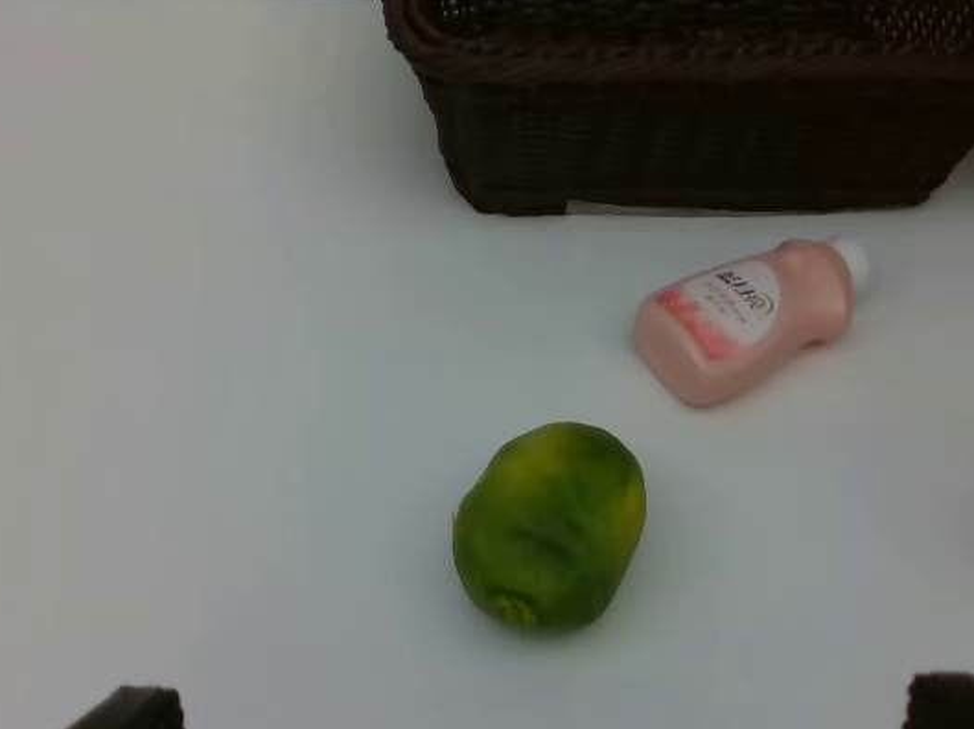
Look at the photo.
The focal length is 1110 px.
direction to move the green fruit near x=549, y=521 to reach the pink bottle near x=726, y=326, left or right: right
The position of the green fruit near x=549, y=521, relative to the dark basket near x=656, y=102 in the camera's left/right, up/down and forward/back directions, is 4.5 centimeters to the left, 16.1 centimeters down and 8.8 centimeters back.
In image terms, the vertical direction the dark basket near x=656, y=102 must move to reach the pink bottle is down.
